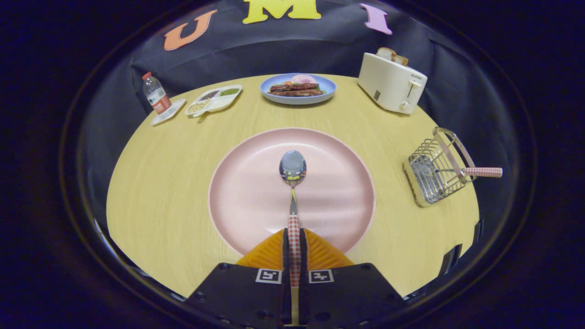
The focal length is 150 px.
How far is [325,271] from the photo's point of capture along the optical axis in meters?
0.060

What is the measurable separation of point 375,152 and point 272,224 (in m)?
0.211

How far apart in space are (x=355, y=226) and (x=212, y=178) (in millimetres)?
187

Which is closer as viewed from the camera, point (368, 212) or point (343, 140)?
point (368, 212)

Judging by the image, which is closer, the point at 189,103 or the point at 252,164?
the point at 252,164

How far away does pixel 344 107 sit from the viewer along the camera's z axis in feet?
1.050

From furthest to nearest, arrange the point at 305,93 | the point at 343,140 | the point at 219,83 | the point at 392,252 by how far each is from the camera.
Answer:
the point at 219,83 → the point at 305,93 → the point at 343,140 → the point at 392,252

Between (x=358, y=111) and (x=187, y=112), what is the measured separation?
45.5cm

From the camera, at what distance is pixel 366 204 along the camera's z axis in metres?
0.162

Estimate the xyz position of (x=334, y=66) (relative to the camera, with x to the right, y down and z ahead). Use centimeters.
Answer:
(17.6, -54.1, 51.0)

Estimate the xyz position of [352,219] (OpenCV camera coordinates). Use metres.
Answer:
(0.066, 0.071, 0.157)

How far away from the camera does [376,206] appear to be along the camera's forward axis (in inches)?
6.78

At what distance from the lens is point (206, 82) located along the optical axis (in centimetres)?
48.9

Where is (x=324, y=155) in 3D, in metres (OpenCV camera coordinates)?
(0.041, -0.020, 0.215)

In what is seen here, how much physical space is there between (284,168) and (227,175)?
0.258ft

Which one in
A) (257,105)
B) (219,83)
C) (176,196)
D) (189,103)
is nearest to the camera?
(176,196)

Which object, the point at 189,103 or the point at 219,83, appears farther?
the point at 219,83

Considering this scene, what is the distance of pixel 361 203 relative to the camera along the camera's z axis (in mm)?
167

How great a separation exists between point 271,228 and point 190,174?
17.0 cm

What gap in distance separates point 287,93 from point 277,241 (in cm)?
32.5

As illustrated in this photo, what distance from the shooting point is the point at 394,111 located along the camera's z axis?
0.306 m

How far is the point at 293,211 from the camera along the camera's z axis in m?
0.162

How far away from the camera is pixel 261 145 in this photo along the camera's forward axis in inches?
8.48
